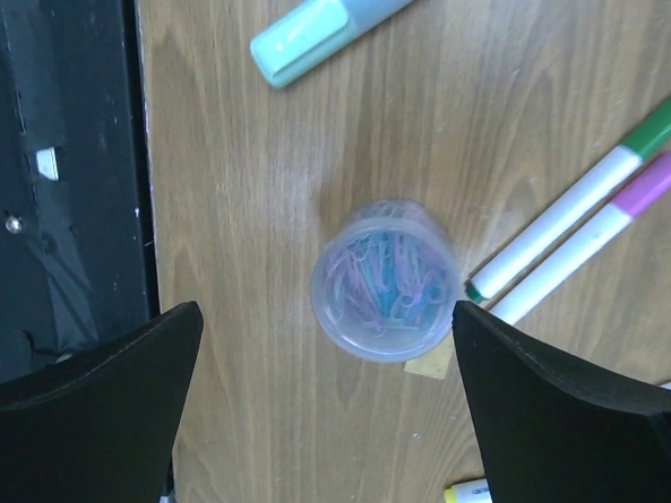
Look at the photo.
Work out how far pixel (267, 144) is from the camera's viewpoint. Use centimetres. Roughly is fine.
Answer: 22 centimetres
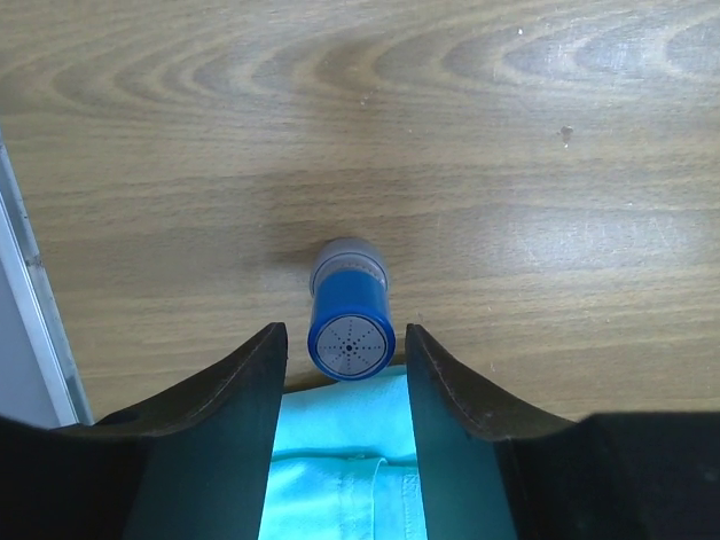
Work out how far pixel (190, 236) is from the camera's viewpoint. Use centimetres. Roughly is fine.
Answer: 19 centimetres
